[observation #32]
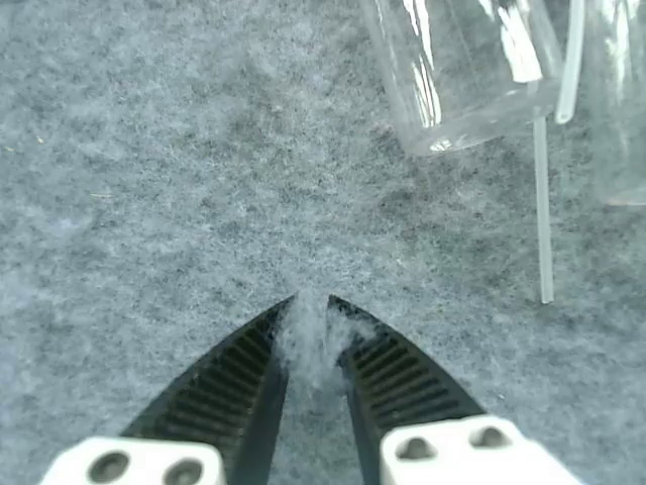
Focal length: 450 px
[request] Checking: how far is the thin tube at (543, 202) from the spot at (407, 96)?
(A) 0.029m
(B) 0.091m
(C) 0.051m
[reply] C
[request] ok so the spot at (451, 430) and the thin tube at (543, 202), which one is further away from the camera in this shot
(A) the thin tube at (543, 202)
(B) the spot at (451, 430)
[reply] A
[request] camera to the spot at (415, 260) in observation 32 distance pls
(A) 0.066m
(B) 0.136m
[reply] B
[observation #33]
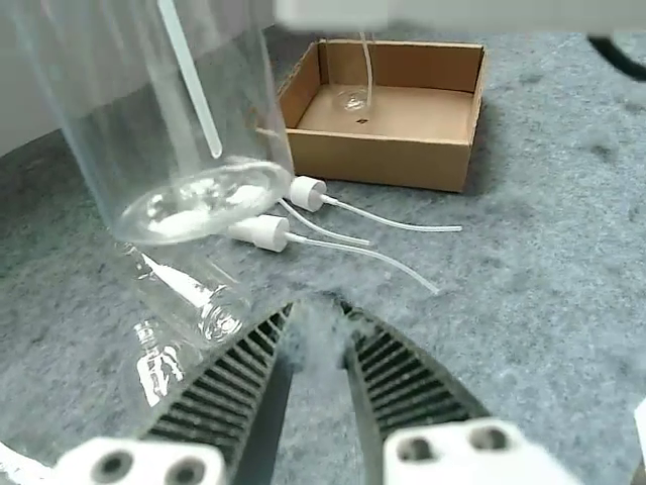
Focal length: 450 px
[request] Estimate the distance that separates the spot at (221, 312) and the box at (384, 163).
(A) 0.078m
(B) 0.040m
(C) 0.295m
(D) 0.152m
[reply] D
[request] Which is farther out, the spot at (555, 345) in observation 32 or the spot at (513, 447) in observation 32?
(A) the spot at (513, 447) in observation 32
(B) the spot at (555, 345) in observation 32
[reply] B
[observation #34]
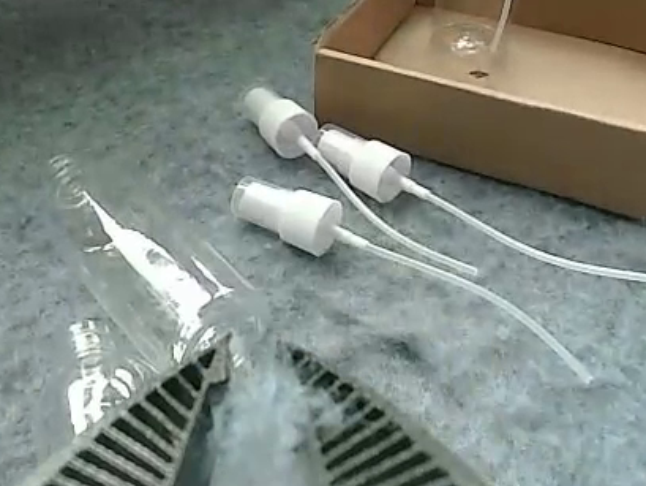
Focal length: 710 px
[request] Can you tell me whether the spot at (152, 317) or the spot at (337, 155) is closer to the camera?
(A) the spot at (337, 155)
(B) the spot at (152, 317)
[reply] B
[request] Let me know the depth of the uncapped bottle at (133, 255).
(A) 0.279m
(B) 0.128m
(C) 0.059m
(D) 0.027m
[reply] A
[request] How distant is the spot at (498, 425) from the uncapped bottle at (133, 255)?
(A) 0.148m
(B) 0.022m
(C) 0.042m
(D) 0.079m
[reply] A
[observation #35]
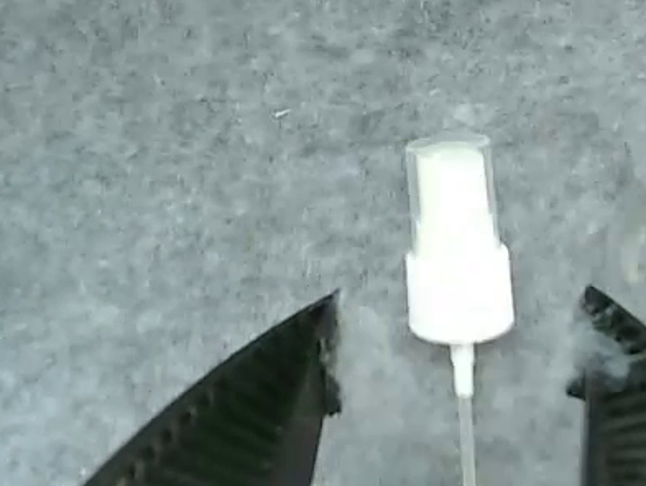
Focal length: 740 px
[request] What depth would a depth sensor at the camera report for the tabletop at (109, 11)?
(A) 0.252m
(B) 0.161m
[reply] B
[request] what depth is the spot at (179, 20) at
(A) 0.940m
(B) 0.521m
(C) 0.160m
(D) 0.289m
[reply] C
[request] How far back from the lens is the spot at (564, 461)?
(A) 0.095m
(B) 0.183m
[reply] B
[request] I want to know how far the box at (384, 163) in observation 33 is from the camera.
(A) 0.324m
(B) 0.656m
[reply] A
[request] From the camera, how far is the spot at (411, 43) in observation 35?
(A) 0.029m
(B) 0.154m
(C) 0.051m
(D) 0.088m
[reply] B
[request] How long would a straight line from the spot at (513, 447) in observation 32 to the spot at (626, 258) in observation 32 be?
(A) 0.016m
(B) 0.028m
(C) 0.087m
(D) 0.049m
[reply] C
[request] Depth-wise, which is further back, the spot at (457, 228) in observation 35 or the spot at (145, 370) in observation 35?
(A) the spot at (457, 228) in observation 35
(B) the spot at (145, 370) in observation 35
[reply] B
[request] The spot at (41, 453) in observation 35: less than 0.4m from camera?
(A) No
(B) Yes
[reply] B
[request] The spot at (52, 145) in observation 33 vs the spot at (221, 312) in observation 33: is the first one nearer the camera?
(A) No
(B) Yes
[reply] A
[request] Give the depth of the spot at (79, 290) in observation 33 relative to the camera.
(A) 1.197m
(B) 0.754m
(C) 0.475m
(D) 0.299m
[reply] D
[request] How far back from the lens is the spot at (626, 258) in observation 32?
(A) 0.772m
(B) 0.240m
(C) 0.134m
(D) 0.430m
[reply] C
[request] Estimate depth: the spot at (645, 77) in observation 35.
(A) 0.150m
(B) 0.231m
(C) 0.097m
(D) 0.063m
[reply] A
